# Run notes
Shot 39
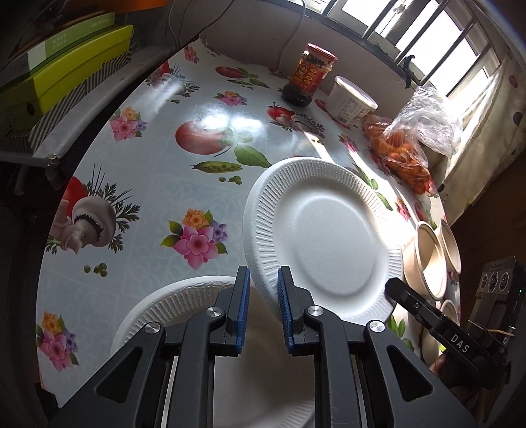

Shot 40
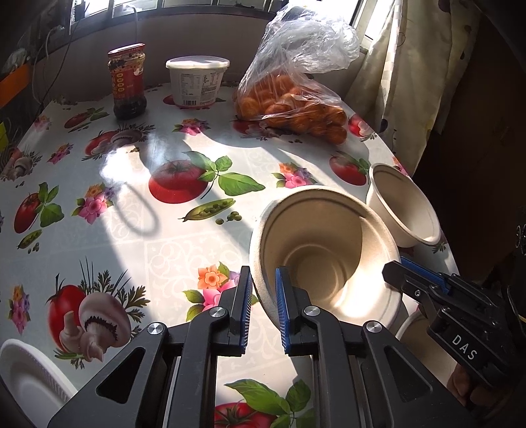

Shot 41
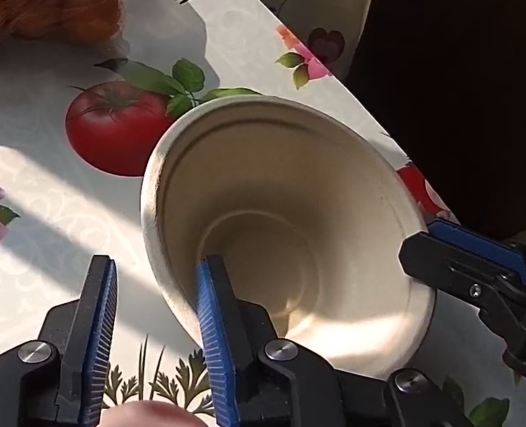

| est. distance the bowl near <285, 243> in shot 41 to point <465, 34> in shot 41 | 75 centimeters |
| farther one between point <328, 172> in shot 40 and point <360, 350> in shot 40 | point <328, 172> in shot 40 |
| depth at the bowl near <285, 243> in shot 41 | 21 centimeters |
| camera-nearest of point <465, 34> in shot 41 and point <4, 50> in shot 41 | point <4, 50> in shot 41 |
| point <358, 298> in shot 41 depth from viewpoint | 19 centimeters |
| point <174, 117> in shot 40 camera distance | 28 centimeters |
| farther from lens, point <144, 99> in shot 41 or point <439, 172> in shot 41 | point <439, 172> in shot 41 |
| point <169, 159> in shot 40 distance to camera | 22 centimeters |
